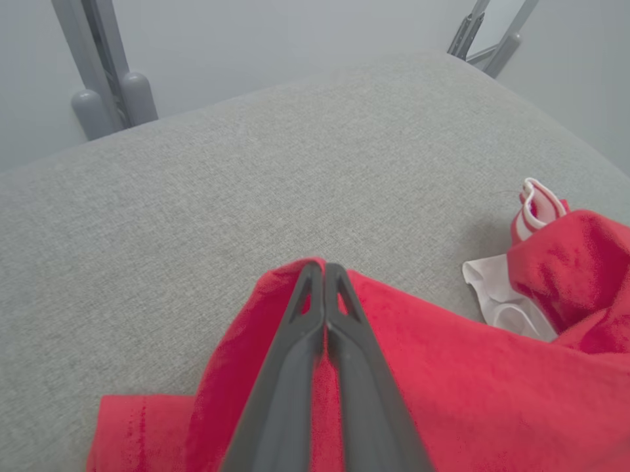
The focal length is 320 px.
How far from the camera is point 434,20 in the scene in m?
0.856

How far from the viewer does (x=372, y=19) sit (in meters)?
0.704

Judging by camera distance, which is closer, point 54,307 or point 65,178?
point 54,307

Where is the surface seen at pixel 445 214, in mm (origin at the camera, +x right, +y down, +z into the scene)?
(98, -17, 243)

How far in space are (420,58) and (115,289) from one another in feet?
1.462

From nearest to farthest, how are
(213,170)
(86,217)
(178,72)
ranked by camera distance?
(86,217) < (213,170) < (178,72)

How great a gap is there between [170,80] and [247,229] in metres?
0.444

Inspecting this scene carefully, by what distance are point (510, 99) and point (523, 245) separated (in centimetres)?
32.8

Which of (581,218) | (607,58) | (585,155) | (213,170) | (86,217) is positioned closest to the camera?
(581,218)

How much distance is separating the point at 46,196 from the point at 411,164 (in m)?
0.261

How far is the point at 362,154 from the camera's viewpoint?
269 millimetres

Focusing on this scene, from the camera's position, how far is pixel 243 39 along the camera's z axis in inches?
21.46

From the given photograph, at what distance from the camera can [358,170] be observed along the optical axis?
0.256 meters

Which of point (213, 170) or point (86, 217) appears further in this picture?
point (213, 170)

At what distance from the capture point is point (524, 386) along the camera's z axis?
123mm

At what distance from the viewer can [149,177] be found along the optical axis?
22.3cm

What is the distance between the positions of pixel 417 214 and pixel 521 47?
0.995 meters

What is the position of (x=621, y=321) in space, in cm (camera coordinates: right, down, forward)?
(13.5, 3.8, 13.5)

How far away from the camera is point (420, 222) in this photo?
0.233 m

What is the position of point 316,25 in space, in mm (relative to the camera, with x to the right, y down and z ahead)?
(2, -414, 620)

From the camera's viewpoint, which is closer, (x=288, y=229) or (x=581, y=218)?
(x=581, y=218)

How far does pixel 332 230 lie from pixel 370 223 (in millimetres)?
29

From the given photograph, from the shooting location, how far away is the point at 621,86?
2.473 feet
